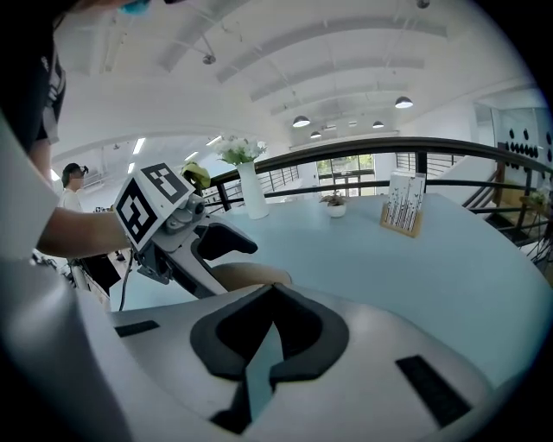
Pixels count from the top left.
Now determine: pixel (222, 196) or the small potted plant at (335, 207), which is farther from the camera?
Pixel (222, 196)
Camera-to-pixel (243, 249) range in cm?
22.9cm
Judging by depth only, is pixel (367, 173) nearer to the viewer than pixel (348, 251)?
No
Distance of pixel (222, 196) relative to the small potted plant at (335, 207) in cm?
99.9cm
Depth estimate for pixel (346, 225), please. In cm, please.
35.1cm
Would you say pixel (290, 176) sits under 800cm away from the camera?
Yes
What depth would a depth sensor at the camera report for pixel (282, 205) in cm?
68.8cm
